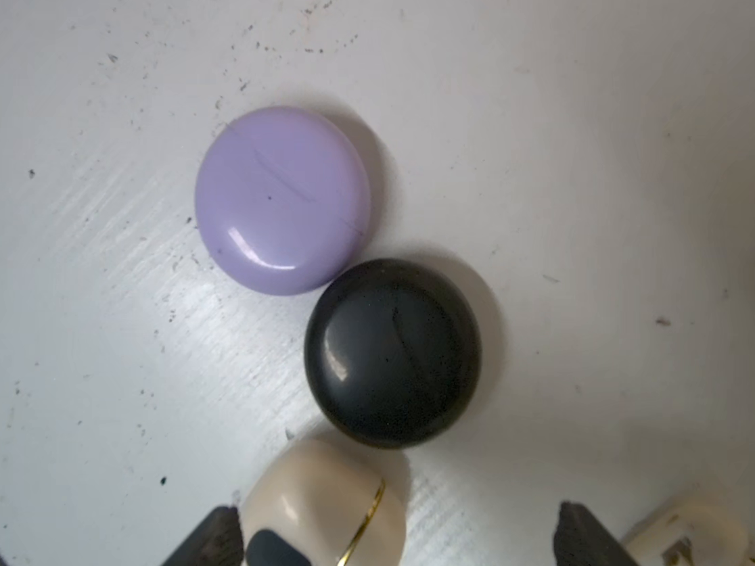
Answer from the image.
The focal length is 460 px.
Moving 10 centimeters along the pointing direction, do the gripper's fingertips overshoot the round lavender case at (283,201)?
Yes

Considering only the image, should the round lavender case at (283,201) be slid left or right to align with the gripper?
Right

